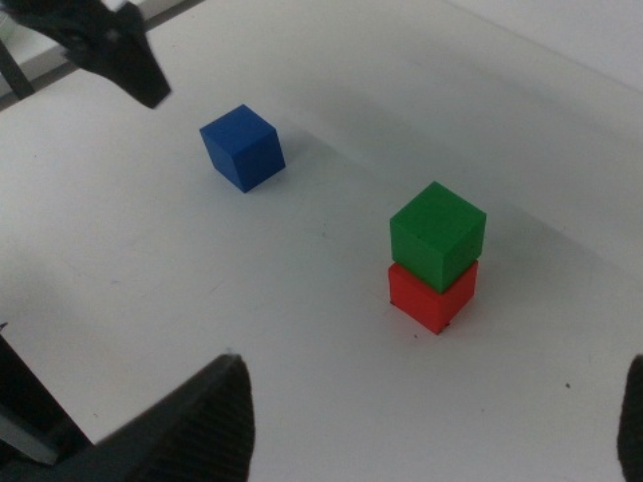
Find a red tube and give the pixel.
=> no red tube in view
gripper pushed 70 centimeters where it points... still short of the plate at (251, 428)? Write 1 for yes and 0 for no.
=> no plate in this image
Where in the image can you see a red cube?
=> (432, 297)
